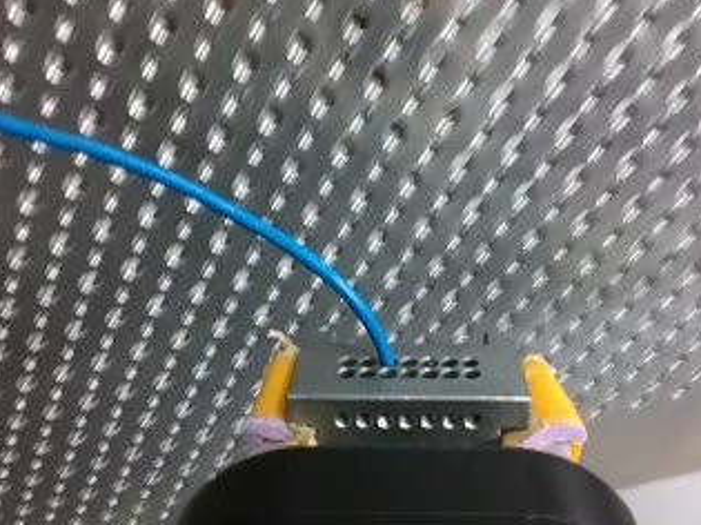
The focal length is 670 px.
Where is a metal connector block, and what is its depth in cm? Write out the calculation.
Pixel: (446, 399)
Edges: (290, 393), (528, 396)
Apparent span = sqrt((528 - 290)^2 + (396 - 393)^2) = 238 px
Actual span ≈ 4.0 cm
Depth = focal length * actual span / apparent span = 670 * 4.0 / 238 = 11.3 cm
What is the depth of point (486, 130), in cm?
24.5
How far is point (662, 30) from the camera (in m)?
0.226
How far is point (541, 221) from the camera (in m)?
0.269
